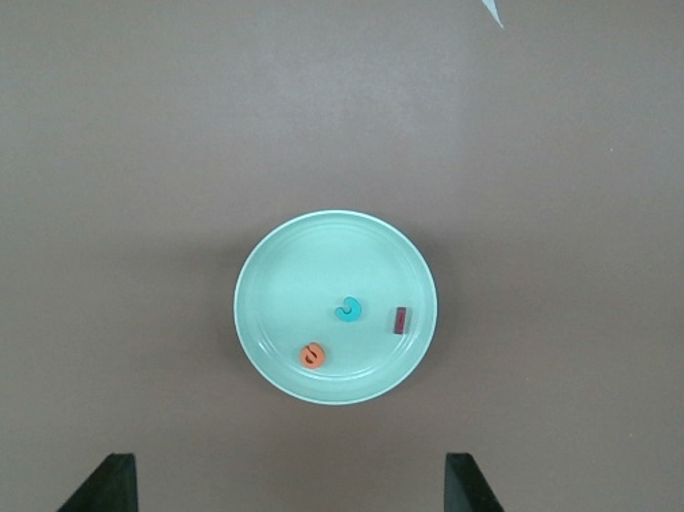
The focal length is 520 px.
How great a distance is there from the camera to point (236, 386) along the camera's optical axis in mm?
547

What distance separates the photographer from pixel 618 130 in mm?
507

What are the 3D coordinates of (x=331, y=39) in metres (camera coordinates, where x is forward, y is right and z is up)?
(0.487, -0.010, 0.200)

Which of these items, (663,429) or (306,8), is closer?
(306,8)

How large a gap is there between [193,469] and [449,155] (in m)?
0.429

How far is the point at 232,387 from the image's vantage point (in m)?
0.547

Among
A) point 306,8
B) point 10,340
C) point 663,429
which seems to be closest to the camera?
point 306,8

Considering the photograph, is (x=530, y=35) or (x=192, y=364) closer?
(x=530, y=35)

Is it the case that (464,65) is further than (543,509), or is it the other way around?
(543,509)

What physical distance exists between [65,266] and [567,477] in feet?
1.906

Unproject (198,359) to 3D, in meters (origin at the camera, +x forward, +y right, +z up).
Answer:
(0.540, -0.150, -0.108)

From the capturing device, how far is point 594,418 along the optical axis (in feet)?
1.844

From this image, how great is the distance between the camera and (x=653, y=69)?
49.8 centimetres

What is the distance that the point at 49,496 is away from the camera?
56.6cm

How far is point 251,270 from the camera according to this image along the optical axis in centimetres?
50.6

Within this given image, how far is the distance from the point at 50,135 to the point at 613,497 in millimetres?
704

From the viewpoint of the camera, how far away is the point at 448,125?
0.503 m

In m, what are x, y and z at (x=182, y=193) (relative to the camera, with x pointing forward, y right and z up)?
(0.509, -0.156, 0.061)

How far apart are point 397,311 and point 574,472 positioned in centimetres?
27.3

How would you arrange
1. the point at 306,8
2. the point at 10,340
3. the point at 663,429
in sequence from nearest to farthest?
the point at 306,8 → the point at 10,340 → the point at 663,429

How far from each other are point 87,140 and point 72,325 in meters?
0.190

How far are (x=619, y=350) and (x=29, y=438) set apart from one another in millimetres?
640

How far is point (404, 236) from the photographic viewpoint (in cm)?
49.6
